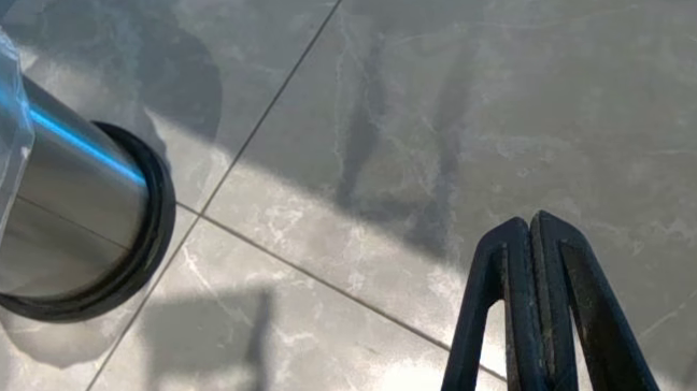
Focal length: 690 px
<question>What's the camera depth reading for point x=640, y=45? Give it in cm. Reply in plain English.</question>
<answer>Point x=640, y=45 has a depth from the camera of 72.7cm.</answer>
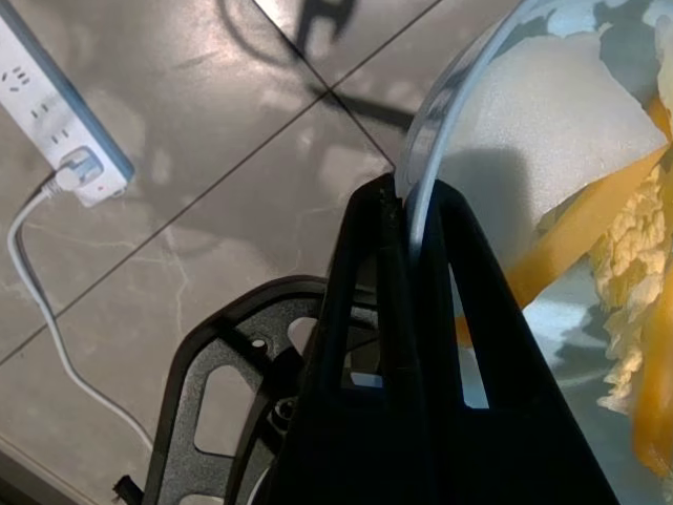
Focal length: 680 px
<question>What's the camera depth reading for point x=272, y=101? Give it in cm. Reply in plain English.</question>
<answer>Point x=272, y=101 has a depth from the camera of 71.1cm.</answer>
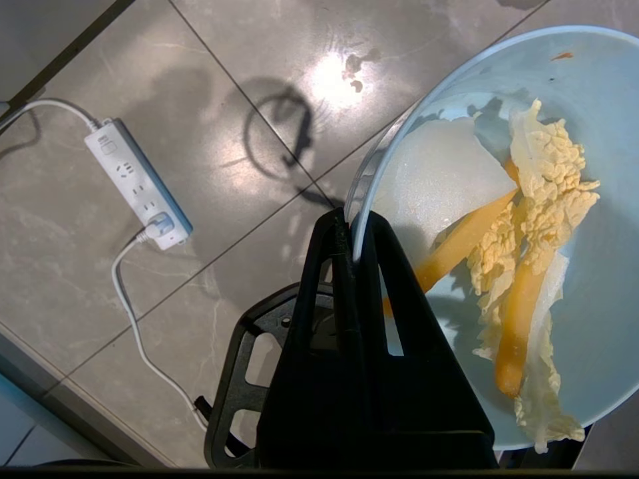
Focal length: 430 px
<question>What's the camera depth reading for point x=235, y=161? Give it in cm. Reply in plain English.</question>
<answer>Point x=235, y=161 has a depth from the camera of 72.3cm.</answer>
